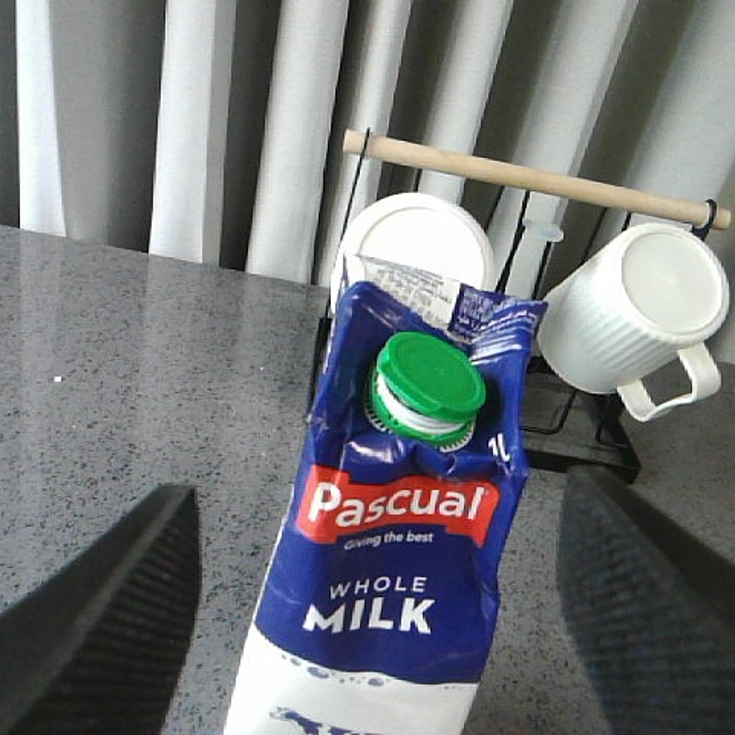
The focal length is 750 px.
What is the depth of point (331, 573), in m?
0.195
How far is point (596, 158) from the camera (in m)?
0.644
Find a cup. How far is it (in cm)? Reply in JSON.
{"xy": [640, 307], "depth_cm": 41.6}
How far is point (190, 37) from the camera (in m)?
0.556
